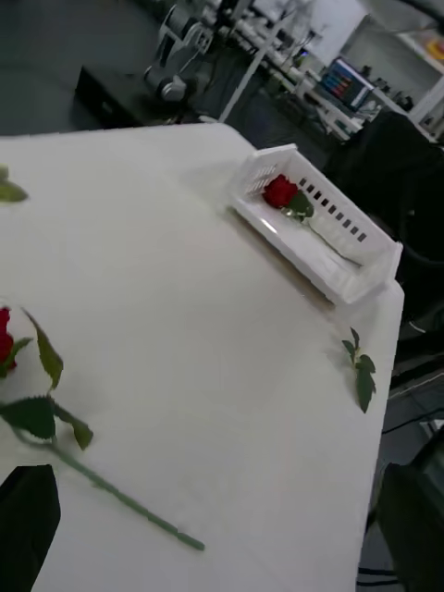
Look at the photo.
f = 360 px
| 3D dist the spot at pixel <32, 461> to the spot at pixel <183, 487> | 0.142m |
| true distance the spot at pixel <17, 39> to the spot at pixel <300, 55> | 1.915m |
| measured depth of the spot at pixel <300, 55> | 2.656m |
| the spot at pixel <183, 487> distance to camera | 0.357m |
| the spot at pixel <269, 590> distance from lens | 0.340m |
| depth at the spot at pixel <228, 139> | 1.002m |
| est. distance the spot at pixel <60, 478> to the spot at pixel <228, 139> | 0.927m |
